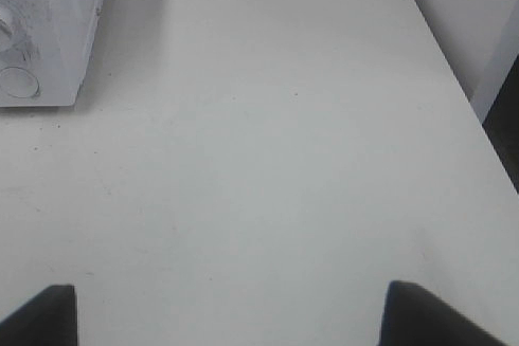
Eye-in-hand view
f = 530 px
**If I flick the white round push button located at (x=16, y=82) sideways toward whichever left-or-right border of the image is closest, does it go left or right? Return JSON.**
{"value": "left"}

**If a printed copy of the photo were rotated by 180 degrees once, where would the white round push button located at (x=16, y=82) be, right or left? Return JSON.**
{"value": "right"}

